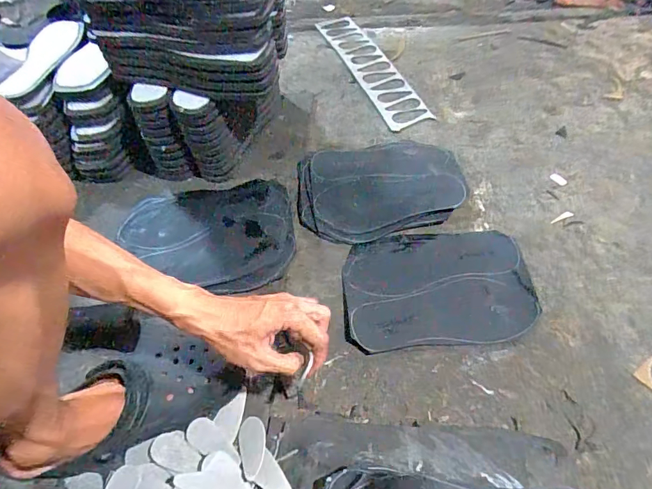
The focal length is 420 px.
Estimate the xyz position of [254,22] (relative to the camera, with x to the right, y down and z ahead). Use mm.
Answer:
(-99, -305, 578)

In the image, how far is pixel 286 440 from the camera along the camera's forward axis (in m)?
0.48

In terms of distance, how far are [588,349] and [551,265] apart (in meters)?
0.13

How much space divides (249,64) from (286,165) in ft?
0.58

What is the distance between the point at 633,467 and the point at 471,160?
49.8 cm

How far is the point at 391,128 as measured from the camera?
81.2 cm

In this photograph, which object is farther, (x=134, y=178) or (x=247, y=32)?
(x=134, y=178)

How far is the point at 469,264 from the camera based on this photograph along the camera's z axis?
628mm

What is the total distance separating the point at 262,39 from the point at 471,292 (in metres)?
0.47

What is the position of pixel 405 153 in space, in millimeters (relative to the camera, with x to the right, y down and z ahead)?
(139, -157, 732)

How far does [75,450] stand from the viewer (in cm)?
42.6

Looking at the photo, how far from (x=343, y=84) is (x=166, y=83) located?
15.23 inches

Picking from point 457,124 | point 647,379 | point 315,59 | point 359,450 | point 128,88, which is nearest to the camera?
point 359,450

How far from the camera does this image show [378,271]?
0.63 meters

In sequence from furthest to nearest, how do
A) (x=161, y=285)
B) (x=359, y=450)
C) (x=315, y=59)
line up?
(x=315, y=59)
(x=359, y=450)
(x=161, y=285)

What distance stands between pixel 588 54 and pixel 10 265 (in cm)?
112.2

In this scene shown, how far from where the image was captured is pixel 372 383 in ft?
1.75

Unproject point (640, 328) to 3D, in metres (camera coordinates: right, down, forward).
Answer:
(0.417, 0.111, 0.561)

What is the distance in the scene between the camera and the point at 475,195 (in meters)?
0.70

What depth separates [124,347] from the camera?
1.834 ft

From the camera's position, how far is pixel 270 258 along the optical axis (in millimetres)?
632

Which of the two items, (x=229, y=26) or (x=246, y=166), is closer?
(x=229, y=26)

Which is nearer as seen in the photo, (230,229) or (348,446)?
(348,446)
